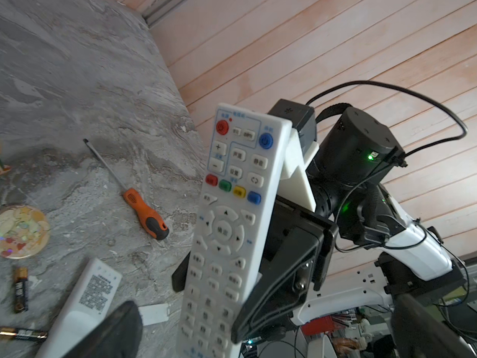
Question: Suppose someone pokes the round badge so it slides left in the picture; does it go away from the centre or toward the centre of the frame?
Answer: Away from the centre

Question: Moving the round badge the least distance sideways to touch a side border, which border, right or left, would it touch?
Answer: Left

